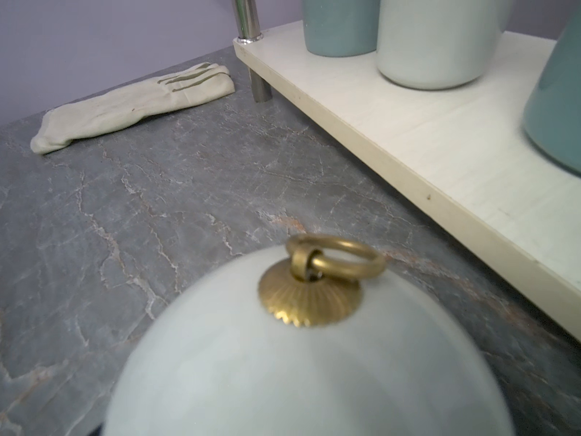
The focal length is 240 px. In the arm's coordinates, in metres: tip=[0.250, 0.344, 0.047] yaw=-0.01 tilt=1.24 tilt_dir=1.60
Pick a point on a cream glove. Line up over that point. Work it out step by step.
Cream glove: pixel (93, 117)
Spot straight below the gripper: (309, 375)
Gap right in the picture ≈ -0.269 m
Gap up in the picture ≈ 0.266 m
Picture right, in the arm's axes = (cos(yaw), sin(yaw)) = (cos(-0.01), sin(-0.01)) = (1.000, -0.010)
Picture up, in the arm's axes = (-sin(yaw), cos(yaw)) = (0.010, 1.000)
Move = gap right × picture right + gap up × picture up = -0.269 × (1.000, -0.010) + 0.266 × (0.010, 1.000) = (-0.266, 0.269) m
New position = tip + move = (0.250, 0.344) + (-0.266, 0.269) = (-0.016, 0.613) m
Distance to move = √((-0.266)² + 0.269²) = 0.378 m
Lined up before moving (within 0.02 m)? 0.378 ≥ 0.02, so no
